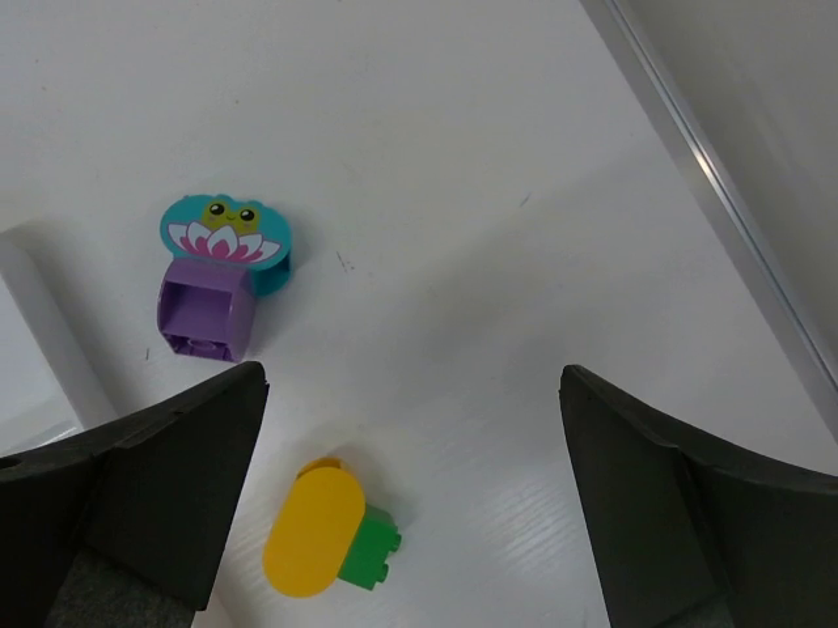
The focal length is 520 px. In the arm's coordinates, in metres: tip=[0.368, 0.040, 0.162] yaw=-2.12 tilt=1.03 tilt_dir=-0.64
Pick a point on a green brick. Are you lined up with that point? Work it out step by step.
Green brick: at (369, 550)
Spot straight below the gripper: (384, 382)
Error right in the picture ≈ -0.006 m
Error up in the picture ≈ -0.084 m
Picture right, in the arm's axes = (cos(yaw), sin(yaw)) = (cos(-2.12), sin(-2.12)) = (-0.522, -0.853)
Picture up, in the arm's axes = (-sin(yaw), cos(yaw)) = (0.853, -0.522)
Move = error right × picture right + error up × picture up = -0.006 × (-0.522, -0.853) + (-0.084) × (0.853, -0.522) = (-0.069, 0.049) m
Target = tip + move = (0.368, 0.040) + (-0.069, 0.049) = (0.299, 0.089) m
Length of the move = √((-0.069)² + 0.049²) = 0.085 m
Lined up (within 0.02 m)? 0.085 ≥ 0.02, so no
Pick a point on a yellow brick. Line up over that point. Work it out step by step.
Yellow brick: at (312, 530)
Spot straight below the gripper: (384, 382)
Error right in the picture ≈ -0.035 m
Error up in the picture ≈ -0.073 m
Picture right, in the arm's axes = (cos(yaw), sin(yaw)) = (cos(-2.12), sin(-2.12)) = (-0.522, -0.853)
Picture up, in the arm's axes = (-sin(yaw), cos(yaw)) = (0.853, -0.522)
Move = error right × picture right + error up × picture up = -0.035 × (-0.522, -0.853) + (-0.073) × (0.853, -0.522) = (-0.044, 0.068) m
Target = tip + move = (0.368, 0.040) + (-0.044, 0.068) = (0.324, 0.108) m
Length of the move = √((-0.044)² + 0.068²) = 0.081 m
Lined up already (within 0.02 m)? 0.081 ≥ 0.02, so no
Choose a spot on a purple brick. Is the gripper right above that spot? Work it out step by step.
Purple brick: at (206, 309)
Spot straight below the gripper: (384, 382)
Error right in the picture ≈ -0.084 m
Error up in the picture ≈ 0.030 m
Picture right, in the arm's axes = (cos(yaw), sin(yaw)) = (cos(-2.12), sin(-2.12)) = (-0.522, -0.853)
Picture up, in the arm's axes = (-sin(yaw), cos(yaw)) = (0.853, -0.522)
Move = error right × picture right + error up × picture up = -0.084 × (-0.522, -0.853) + 0.030 × (0.853, -0.522) = (0.069, 0.056) m
Target = tip + move = (0.368, 0.040) + (0.069, 0.056) = (0.437, 0.096) m
Length of the move = √(0.069² + 0.056²) = 0.089 m
Lined up (within 0.02 m)? 0.089 ≥ 0.02, so no
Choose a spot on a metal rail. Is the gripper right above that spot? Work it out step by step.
Metal rail: at (733, 195)
Spot straight below the gripper: (384, 382)
Error right in the picture ≈ 0.253 m
Error up in the picture ≈ 0.136 m
Picture right, in the arm's axes = (cos(yaw), sin(yaw)) = (cos(-2.12), sin(-2.12)) = (-0.522, -0.853)
Picture up, in the arm's axes = (-sin(yaw), cos(yaw)) = (0.853, -0.522)
Move = error right × picture right + error up × picture up = 0.253 × (-0.522, -0.853) + 0.136 × (0.853, -0.522) = (-0.016, -0.287) m
Target = tip + move = (0.368, 0.040) + (-0.016, -0.287) = (0.352, -0.247) m
Length of the move = √((-0.016)² + (-0.287)²) = 0.287 m
Lined up (within 0.02 m)? 0.287 ≥ 0.02, so no
